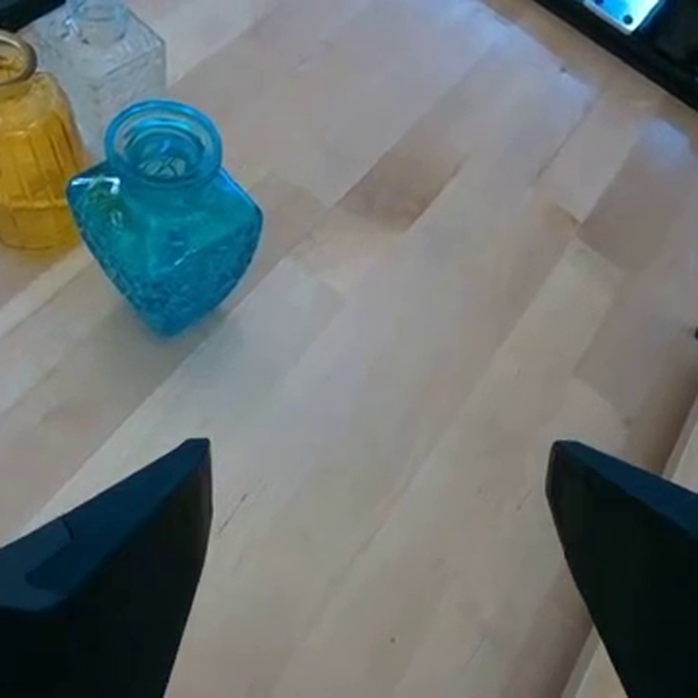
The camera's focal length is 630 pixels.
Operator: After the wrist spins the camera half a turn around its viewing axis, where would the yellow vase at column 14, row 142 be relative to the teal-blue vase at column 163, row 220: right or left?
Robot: right
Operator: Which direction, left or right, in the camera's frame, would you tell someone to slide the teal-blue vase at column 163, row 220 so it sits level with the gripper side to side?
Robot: right
